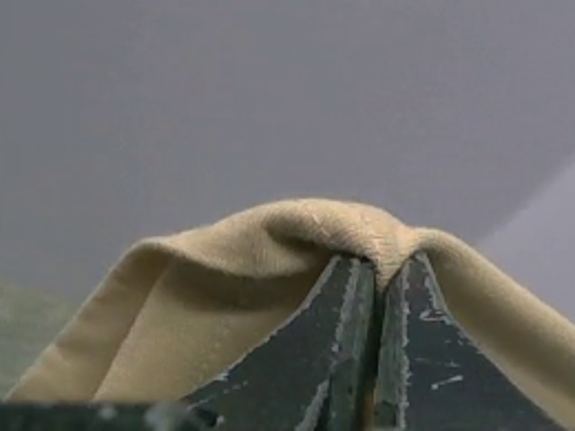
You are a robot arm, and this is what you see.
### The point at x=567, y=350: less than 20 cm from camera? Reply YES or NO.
YES

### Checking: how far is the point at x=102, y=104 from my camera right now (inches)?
34.4 in

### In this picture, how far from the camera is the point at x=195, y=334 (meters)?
0.167 m

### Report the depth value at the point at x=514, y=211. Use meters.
1.146 m

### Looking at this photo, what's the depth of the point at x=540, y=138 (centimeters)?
111.7 cm

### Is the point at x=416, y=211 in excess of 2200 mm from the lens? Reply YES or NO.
NO

